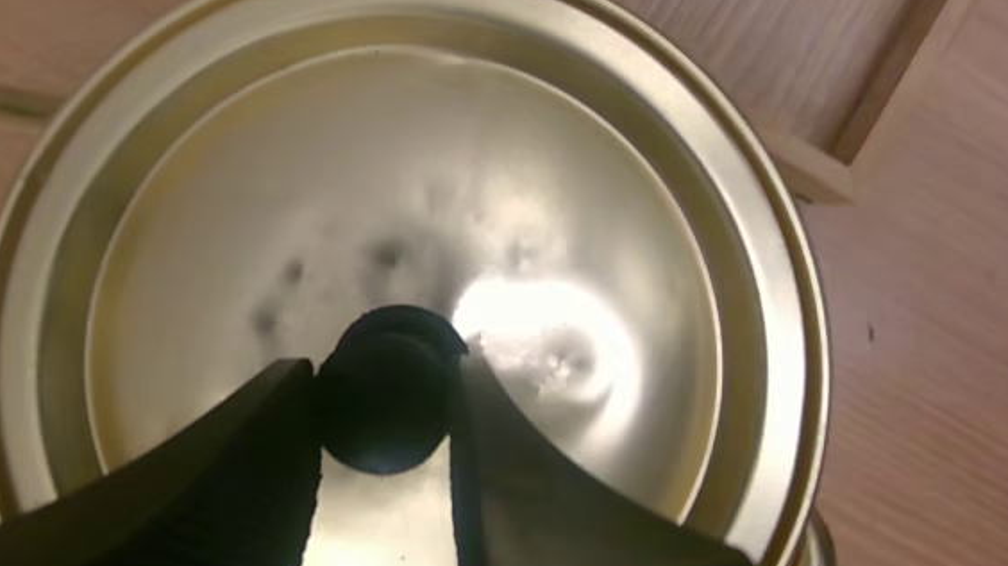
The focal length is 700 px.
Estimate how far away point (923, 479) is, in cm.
23.4
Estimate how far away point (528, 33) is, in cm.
13.7
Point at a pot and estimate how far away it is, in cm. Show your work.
Location: (449, 133)
Edge pixels: (9, 201), (824, 323)
Apparent size = √((824 - 9)² + (323 - 201)²) = 824 px
Actual size ≈ 16.5 cm
Distance = focal length · actual size / apparent size = 700 · 16.5 / 824 = 14.0 cm
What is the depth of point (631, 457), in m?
0.15
